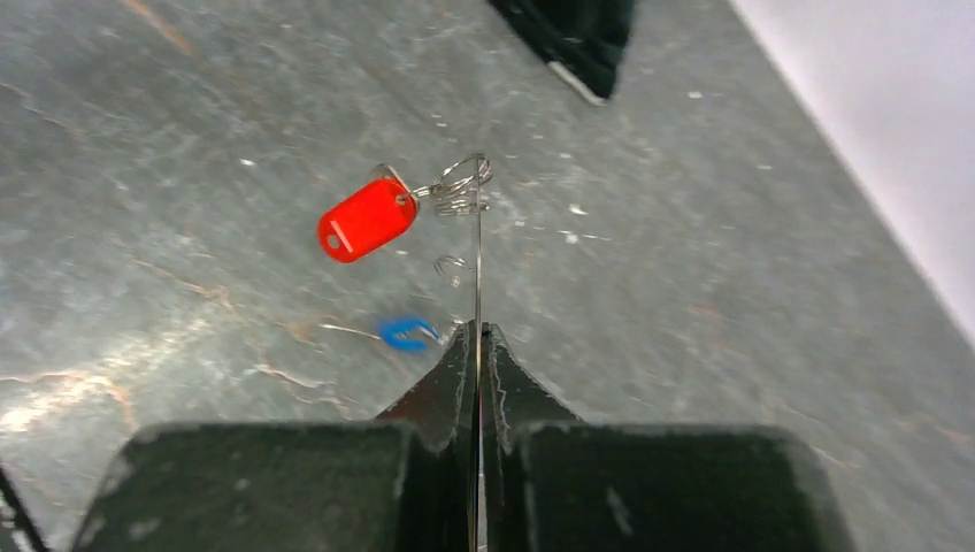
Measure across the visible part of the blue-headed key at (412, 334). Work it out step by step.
Physical size ≈ 3.6 cm
Edges: (378, 334), (438, 334)
Size in pixels = 438 - 378 = 60 px
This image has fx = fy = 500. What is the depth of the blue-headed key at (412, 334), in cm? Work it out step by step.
Depth = focal length * physical size / size in pixels = 500 * 3.6 / 60 = 30.0 cm
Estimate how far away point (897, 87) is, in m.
0.497
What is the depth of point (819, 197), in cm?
49.8
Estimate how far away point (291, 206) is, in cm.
29.7
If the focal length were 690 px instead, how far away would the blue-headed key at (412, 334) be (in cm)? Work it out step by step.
Depth = focal length * physical size / size in pixels = 690 * 3.6 / 60 = 41.4 cm
